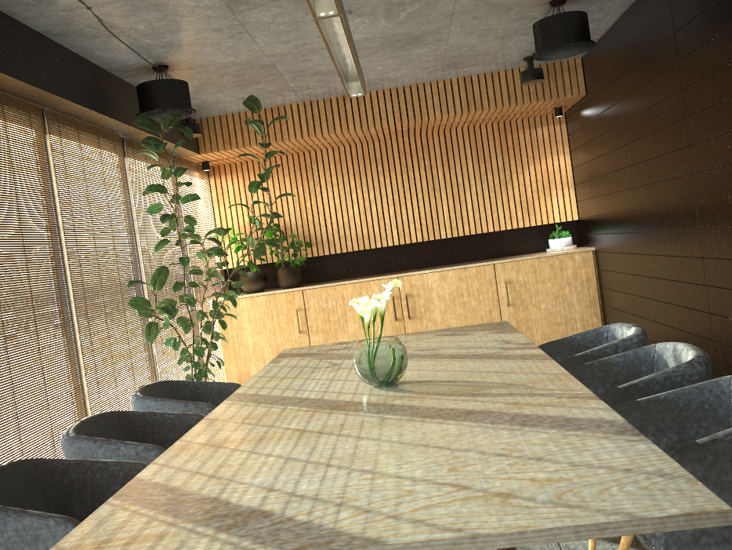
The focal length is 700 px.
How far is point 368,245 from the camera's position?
31.0 feet

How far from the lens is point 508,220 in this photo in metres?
9.33

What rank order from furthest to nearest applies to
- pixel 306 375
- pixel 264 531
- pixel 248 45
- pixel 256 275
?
pixel 256 275 → pixel 248 45 → pixel 306 375 → pixel 264 531

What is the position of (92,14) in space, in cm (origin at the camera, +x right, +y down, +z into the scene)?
(-187, -178, 469)

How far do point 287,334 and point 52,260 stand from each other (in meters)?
4.16

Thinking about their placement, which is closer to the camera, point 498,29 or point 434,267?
point 498,29

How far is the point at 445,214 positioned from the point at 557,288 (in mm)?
1770

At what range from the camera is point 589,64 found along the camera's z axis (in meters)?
7.79

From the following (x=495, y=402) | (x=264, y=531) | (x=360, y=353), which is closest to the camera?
(x=264, y=531)

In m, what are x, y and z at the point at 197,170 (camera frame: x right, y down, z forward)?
(-2.22, -1.37, 9.07)

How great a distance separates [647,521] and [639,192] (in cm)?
559

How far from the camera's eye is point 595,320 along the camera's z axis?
28.6 ft

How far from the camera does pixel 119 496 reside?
7.88ft

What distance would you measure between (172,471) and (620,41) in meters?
5.95

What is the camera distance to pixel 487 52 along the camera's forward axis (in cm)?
721

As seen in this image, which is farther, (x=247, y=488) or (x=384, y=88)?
(x=384, y=88)

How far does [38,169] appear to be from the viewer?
16.7 feet

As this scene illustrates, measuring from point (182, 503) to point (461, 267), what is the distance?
6.84m

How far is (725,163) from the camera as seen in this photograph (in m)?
4.89

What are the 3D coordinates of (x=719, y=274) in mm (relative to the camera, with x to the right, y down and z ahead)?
(2639, -6, 5227)

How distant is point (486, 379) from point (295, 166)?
256 inches

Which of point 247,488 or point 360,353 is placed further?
point 360,353

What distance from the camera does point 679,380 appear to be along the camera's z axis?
10.8ft
